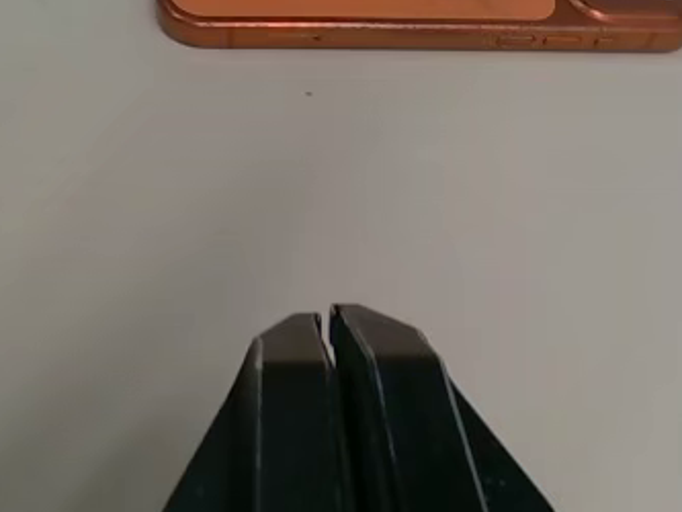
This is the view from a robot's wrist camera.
the depth at pixel (330,465)?
Answer:
6.4 centimeters
whats closer to the camera pixel (396,355) or pixel (529,37)
Answer:
Pixel (396,355)
Please report the distance between the lens and pixel (617,23).
Answer:
23.8 centimeters
Pixel (396,355) from pixel (330,465), distance?
Answer:
1.4 centimeters
Estimate the distance from the camera to pixel (437,439).
Answer:
6.7 centimeters
